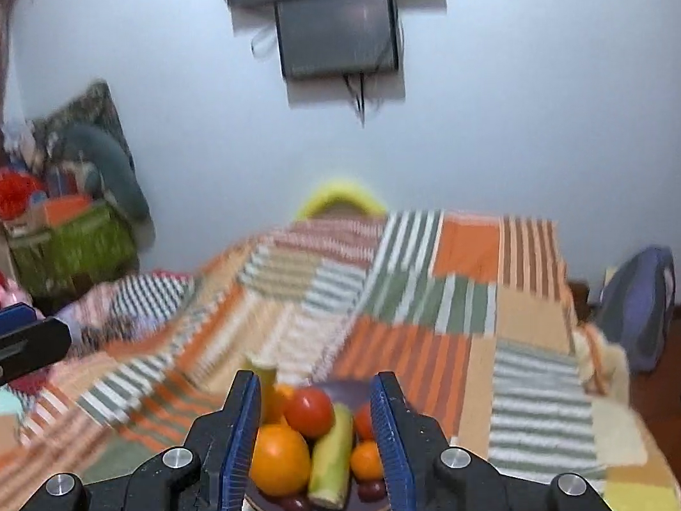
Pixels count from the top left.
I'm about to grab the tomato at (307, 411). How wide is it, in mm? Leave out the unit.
48

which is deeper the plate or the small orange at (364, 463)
plate

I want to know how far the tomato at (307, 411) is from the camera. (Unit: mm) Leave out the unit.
352

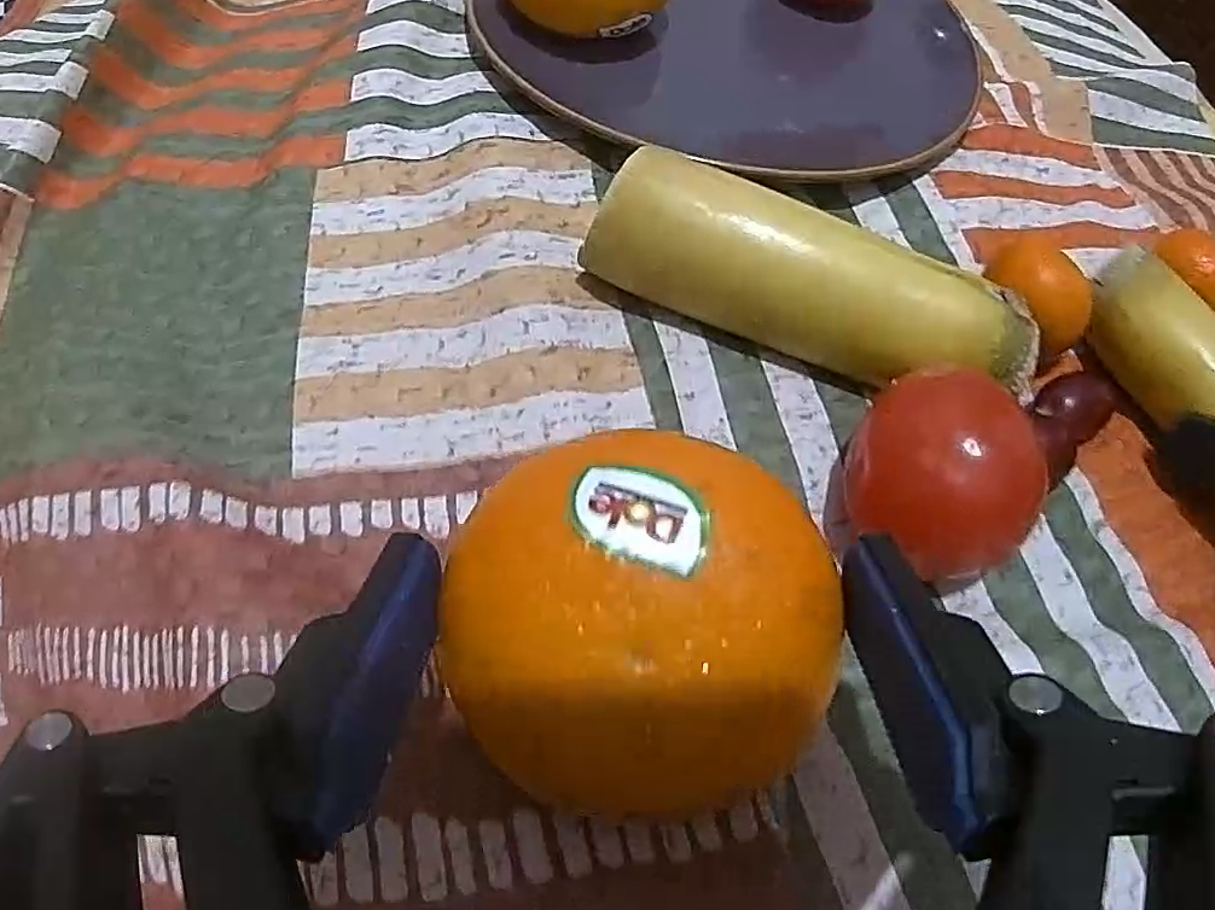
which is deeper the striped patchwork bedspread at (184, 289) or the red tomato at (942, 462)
striped patchwork bedspread

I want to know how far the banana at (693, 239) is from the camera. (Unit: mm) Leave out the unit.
168

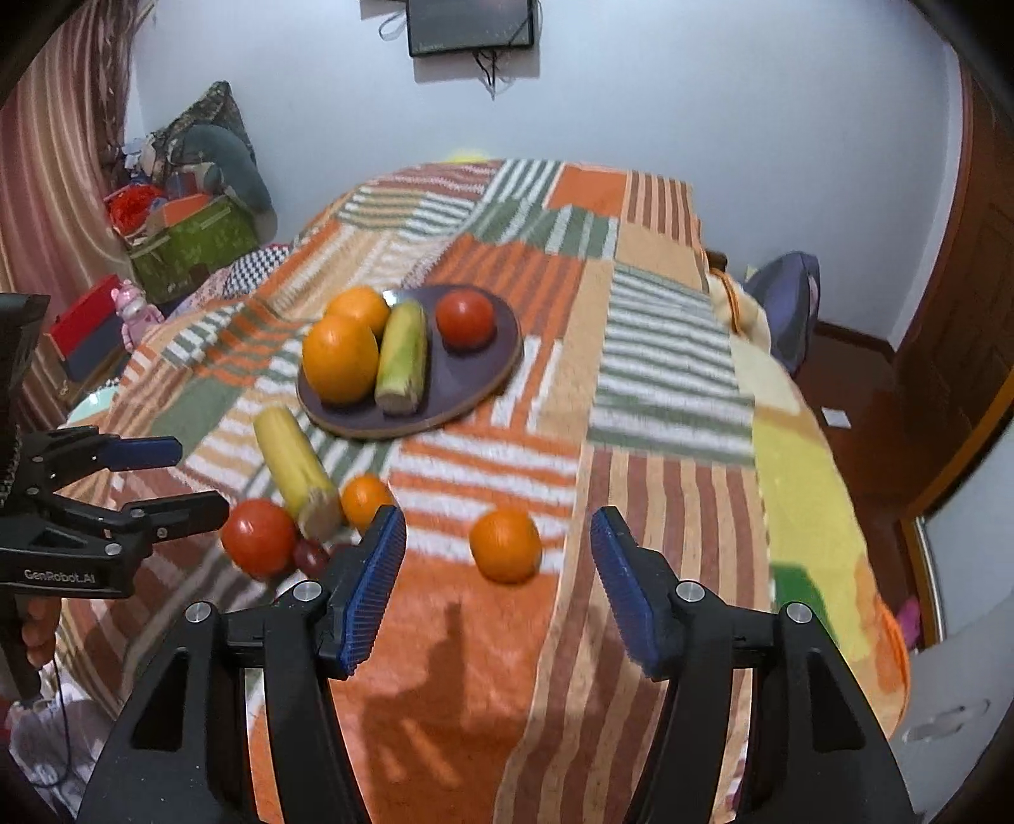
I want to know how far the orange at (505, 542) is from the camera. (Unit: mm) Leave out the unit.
177

